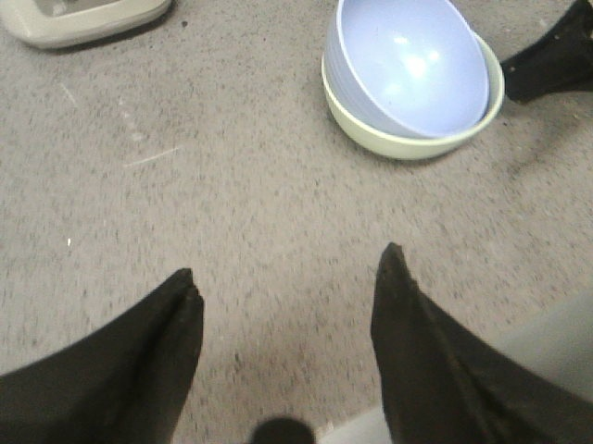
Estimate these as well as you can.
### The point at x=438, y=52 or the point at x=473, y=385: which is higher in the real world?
the point at x=473, y=385

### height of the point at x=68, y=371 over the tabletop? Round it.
~0.23 metres

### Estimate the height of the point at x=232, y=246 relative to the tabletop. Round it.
~0.00 metres

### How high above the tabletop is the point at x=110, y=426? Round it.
~0.22 metres

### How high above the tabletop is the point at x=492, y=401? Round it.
~0.23 metres

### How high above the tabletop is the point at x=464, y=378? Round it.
~0.22 metres

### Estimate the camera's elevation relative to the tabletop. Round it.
~0.30 metres

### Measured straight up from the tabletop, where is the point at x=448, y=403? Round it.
~0.22 metres

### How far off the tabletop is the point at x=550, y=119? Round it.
~0.00 metres

